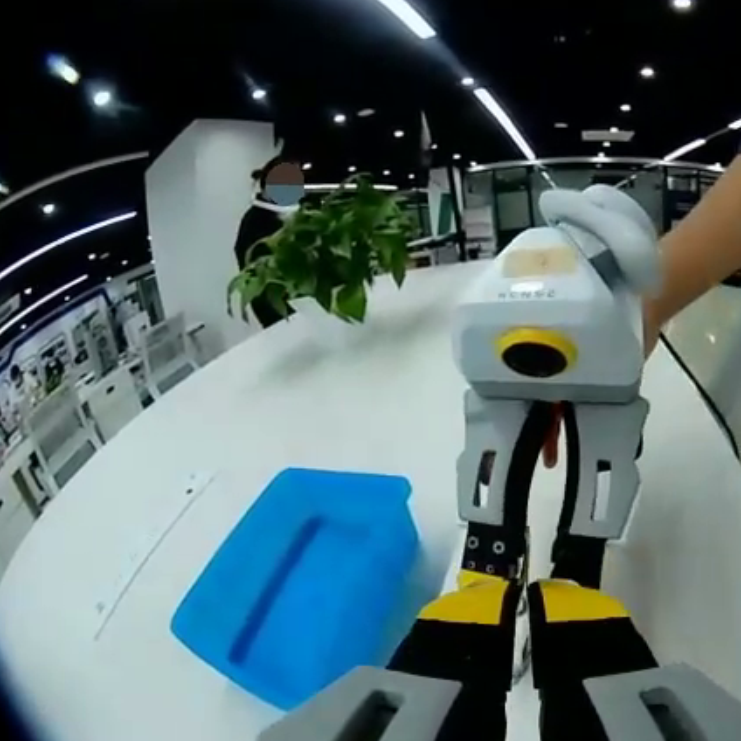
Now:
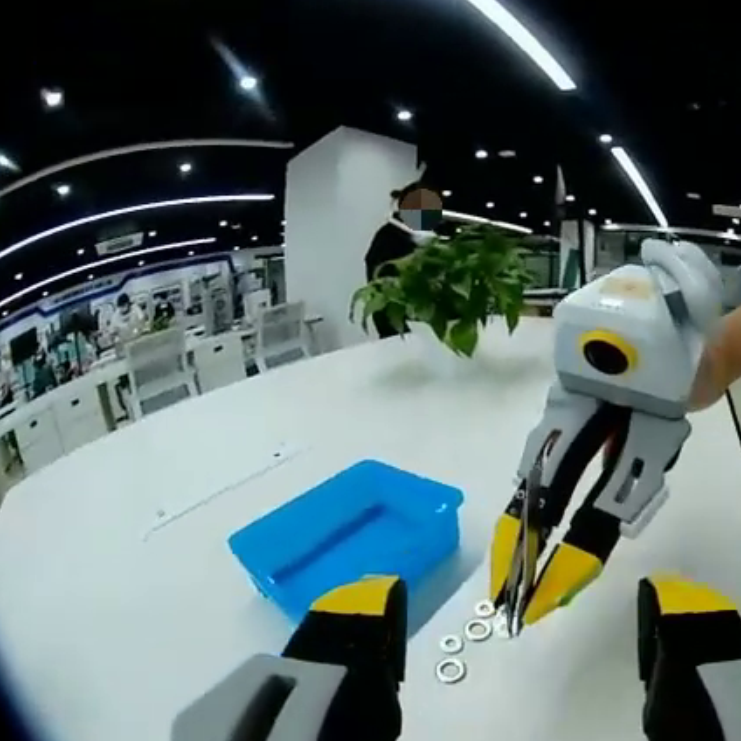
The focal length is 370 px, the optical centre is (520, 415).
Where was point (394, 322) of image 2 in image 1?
[276, 305]
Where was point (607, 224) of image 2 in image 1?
[472, 166]
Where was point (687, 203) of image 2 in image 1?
[555, 133]
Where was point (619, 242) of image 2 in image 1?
[487, 182]
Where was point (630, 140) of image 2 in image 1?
[492, 80]
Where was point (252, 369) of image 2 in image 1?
[147, 400]
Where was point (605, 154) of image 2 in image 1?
[467, 97]
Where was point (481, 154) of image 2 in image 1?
[340, 118]
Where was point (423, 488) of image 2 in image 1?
[359, 485]
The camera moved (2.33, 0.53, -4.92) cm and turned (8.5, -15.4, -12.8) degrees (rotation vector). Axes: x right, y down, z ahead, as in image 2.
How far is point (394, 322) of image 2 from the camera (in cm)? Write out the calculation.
Same point in image 1: (276, 305)
Lens distortion: too large to triangulate
Estimated depth ≈ 73.1 cm
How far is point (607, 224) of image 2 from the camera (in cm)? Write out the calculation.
Same point in image 1: (472, 166)
Lens distortion: too large to triangulate
Estimated depth ≈ 519.8 cm
